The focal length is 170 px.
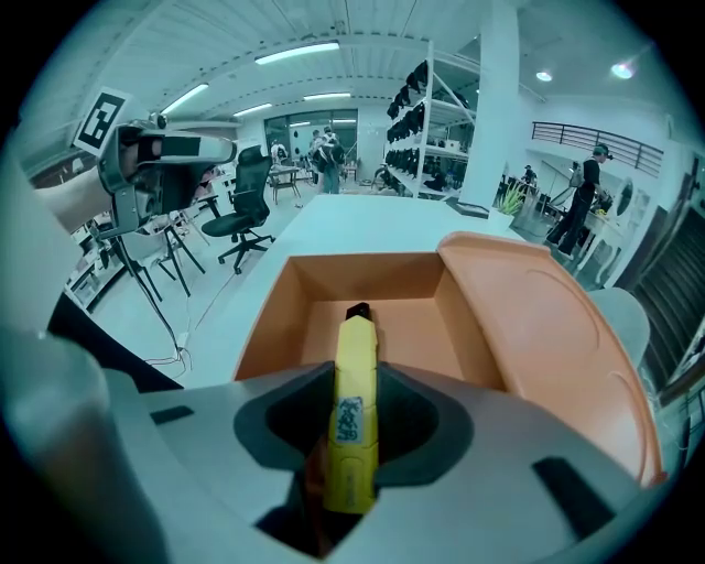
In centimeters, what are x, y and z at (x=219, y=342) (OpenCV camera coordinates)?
(-13.3, 5.8, 13.1)

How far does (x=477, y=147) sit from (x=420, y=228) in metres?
1.553

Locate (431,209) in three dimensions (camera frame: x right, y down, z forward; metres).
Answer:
(0.220, -0.213, 0.440)

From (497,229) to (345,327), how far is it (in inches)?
19.55

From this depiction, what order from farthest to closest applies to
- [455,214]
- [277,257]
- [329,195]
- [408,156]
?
[408,156] → [329,195] → [455,214] → [277,257]

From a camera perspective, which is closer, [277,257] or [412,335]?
[412,335]

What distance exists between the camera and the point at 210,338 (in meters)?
0.131

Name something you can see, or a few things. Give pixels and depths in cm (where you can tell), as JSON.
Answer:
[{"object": "yellow plastic utility knife", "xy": [355, 370], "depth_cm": 9.8}, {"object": "orange rectangular box", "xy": [274, 320]}, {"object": "hinged orange lid", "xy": [551, 331]}]

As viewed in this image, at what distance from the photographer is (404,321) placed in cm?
15.2

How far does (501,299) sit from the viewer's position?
8.4 centimetres

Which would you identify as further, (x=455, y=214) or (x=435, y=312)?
(x=455, y=214)

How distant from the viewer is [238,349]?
5.02 inches

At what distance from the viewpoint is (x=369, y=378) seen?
0.313 ft

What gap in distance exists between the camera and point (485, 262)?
0.358ft

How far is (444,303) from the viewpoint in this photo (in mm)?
144

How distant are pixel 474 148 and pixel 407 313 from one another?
1.801 meters

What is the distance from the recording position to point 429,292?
0.161 m

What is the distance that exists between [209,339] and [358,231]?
0.283 metres
